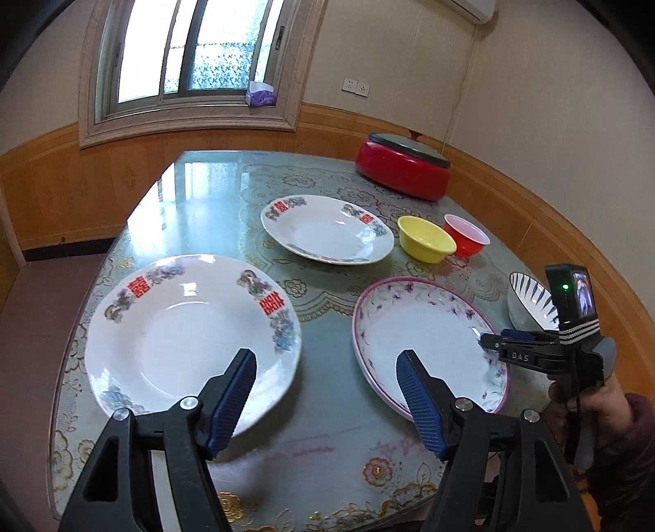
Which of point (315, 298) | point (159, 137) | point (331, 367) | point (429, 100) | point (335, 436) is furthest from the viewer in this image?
point (429, 100)

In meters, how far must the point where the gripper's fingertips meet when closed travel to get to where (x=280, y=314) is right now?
0.10

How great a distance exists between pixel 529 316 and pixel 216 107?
156.9cm

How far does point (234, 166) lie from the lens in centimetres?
60.7

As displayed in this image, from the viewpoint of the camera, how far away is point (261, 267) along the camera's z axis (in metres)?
0.32

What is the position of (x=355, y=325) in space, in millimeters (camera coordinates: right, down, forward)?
(29, 39, 241)

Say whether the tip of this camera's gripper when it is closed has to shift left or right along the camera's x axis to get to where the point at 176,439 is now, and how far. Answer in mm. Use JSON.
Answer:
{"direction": "left", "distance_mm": 44}

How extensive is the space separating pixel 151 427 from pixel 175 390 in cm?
13.5

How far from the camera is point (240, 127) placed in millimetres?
1143

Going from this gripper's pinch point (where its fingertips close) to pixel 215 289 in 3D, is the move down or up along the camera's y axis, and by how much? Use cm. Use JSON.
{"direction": "up", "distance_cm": 3.0}

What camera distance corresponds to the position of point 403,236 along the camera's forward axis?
1.335 ft

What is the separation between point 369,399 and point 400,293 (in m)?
0.15

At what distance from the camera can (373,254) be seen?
352 mm

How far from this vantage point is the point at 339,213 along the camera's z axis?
1.419 ft

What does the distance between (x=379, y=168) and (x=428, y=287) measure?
0.49m

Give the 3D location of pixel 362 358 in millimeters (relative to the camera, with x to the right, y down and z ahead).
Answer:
(33, 65, 216)

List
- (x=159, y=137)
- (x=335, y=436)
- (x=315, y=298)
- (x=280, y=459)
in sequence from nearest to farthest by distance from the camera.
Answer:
(x=280, y=459)
(x=335, y=436)
(x=315, y=298)
(x=159, y=137)

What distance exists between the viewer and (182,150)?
3.672ft

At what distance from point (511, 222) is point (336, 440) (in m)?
1.54

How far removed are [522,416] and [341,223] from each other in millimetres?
400

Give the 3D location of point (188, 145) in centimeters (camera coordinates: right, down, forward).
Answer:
(-78.0, -79.5, 111.6)

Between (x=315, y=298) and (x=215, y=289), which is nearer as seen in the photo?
(x=215, y=289)

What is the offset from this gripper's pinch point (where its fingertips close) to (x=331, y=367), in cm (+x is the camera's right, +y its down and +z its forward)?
(0.6, 4.5, 10.4)

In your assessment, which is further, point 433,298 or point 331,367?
point 433,298

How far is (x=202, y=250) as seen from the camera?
1.057ft

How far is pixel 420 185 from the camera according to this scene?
66.9 centimetres

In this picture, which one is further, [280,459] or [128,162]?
[128,162]
